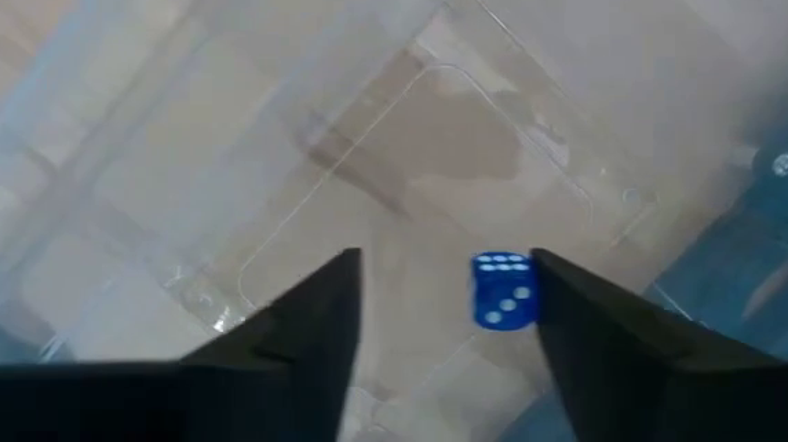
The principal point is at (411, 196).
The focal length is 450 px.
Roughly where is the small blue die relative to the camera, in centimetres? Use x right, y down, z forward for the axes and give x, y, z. [2.1, 2.5, 9.7]
